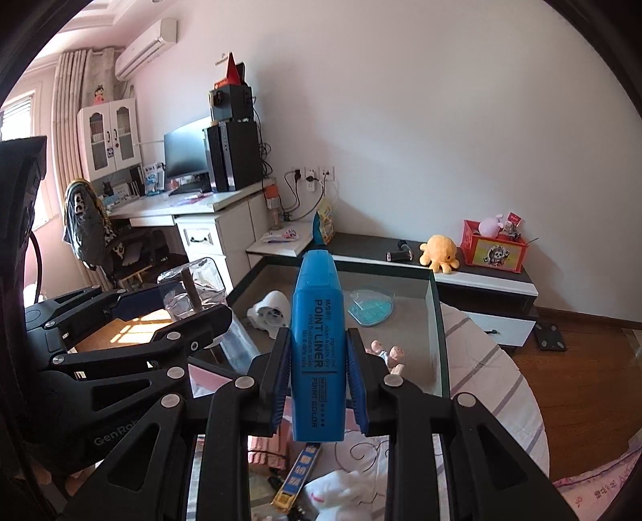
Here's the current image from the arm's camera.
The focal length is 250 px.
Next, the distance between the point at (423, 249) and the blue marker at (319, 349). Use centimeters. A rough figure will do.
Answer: About 112 centimeters.
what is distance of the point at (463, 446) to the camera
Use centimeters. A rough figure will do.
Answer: I'd say 4 centimeters.
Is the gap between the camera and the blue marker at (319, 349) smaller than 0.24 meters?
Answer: Yes
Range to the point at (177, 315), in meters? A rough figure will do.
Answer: I'd estimate 0.15 meters.
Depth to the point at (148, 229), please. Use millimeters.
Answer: It's about 1381 millimeters away.
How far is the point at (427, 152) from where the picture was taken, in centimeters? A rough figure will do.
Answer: It's about 104 centimeters away.
